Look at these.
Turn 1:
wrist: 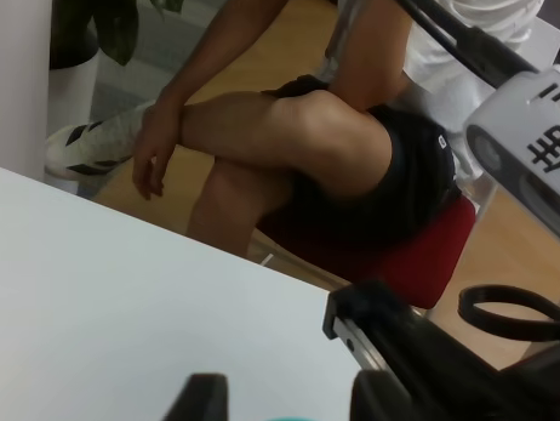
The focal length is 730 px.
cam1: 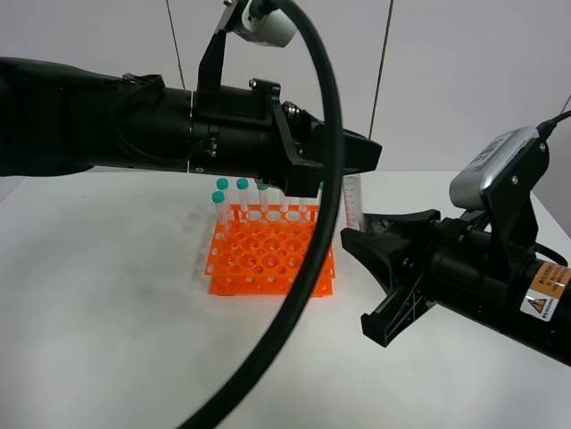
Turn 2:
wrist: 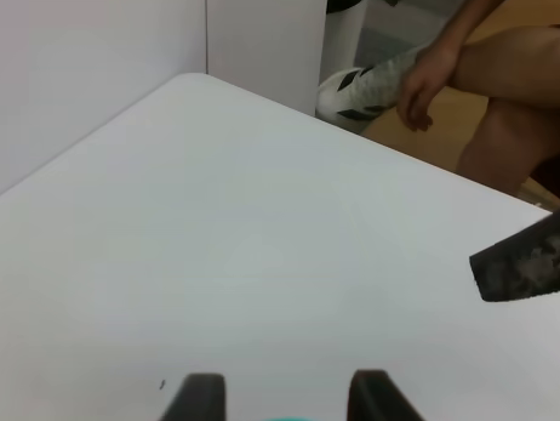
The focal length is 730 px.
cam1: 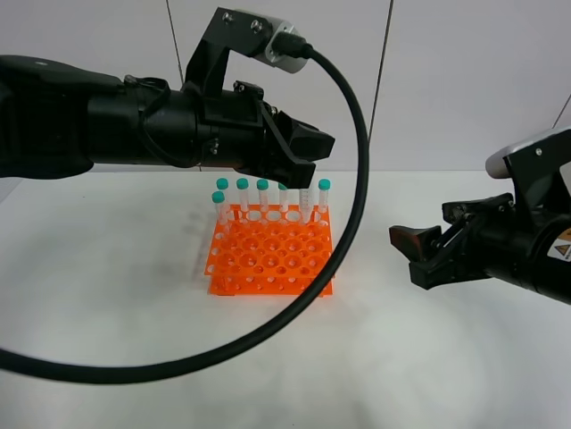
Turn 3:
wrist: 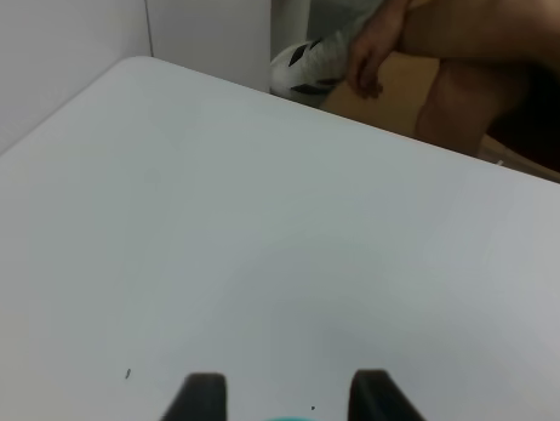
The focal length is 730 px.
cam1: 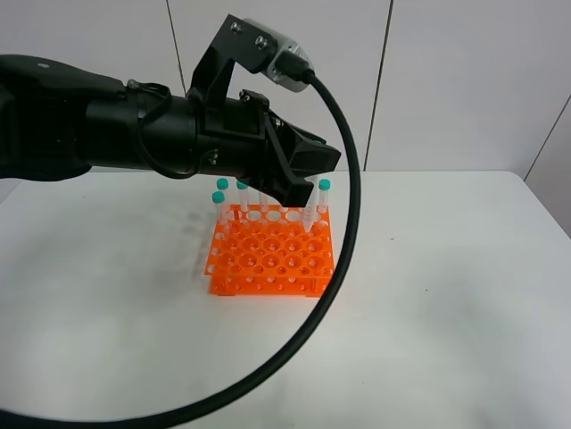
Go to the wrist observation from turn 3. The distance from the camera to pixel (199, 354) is 0.46 metres.
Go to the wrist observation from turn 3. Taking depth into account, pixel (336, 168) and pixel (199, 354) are 0.23 metres apart.
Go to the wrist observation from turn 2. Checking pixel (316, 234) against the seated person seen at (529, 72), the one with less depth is pixel (316, 234).
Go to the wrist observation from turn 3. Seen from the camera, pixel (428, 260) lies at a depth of 0.55 metres.
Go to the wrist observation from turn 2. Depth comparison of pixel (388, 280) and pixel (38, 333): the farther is pixel (388, 280).
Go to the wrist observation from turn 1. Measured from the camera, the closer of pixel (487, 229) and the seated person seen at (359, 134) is the seated person seen at (359, 134).
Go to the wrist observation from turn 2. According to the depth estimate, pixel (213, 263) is 0.54 metres from the camera.
